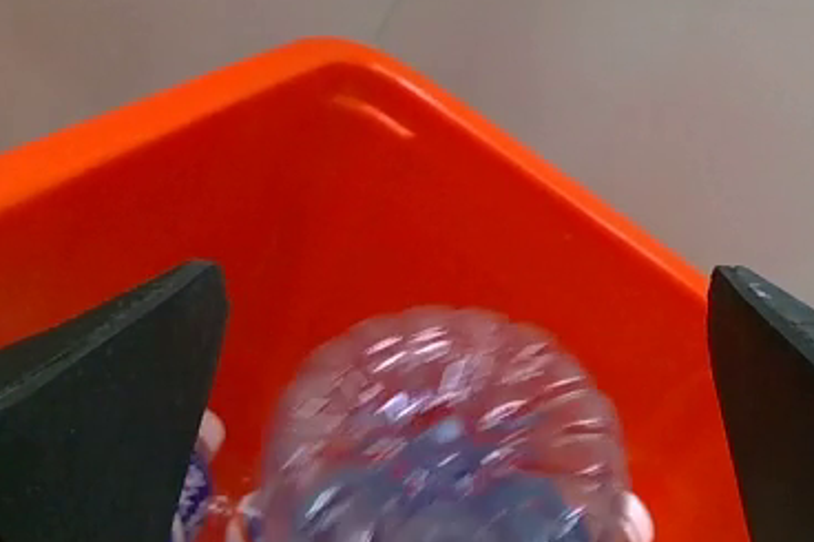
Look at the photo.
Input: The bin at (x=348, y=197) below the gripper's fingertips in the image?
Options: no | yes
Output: no
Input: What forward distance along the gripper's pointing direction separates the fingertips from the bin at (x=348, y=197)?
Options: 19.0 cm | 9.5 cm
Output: 19.0 cm
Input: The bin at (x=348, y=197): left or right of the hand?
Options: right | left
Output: left
